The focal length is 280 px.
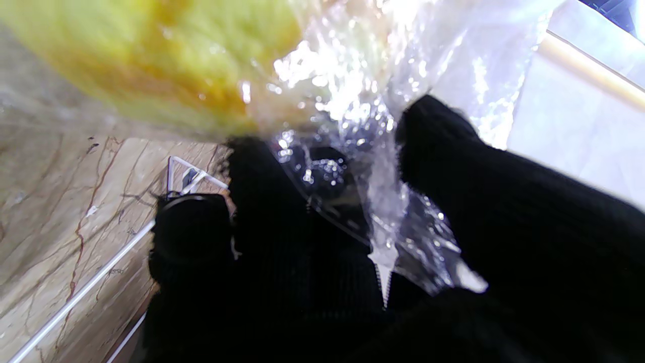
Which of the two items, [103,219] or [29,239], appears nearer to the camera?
[29,239]

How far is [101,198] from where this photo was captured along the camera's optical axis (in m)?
0.180

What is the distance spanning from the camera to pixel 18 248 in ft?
0.454

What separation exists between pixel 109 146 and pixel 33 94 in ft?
0.195

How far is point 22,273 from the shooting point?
0.150m

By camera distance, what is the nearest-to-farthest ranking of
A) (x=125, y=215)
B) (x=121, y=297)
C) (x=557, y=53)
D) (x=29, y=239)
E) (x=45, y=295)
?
(x=29, y=239), (x=45, y=295), (x=125, y=215), (x=121, y=297), (x=557, y=53)

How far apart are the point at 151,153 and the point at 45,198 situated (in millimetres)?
76

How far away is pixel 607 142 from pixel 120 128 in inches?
38.90

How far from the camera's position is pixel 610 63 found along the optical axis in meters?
0.828

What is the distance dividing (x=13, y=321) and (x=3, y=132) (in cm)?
14.0

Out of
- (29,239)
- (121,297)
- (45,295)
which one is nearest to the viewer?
(29,239)

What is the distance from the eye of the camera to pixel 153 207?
10.19 inches

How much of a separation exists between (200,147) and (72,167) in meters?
0.148

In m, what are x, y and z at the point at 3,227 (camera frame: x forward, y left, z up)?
(0.124, 0.147, -0.021)

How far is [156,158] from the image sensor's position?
21.7cm

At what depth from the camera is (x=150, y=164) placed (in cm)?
21.4

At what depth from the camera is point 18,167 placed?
4.54 inches

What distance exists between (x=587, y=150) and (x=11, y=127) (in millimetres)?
946

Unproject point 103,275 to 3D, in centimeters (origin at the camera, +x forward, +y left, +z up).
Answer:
(24.0, 19.2, -8.3)

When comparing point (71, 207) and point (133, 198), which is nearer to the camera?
point (71, 207)

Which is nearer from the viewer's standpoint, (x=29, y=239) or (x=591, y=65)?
(x=29, y=239)

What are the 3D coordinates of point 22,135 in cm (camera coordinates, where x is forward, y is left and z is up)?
(11.0, 12.2, 1.8)

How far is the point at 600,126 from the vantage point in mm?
701
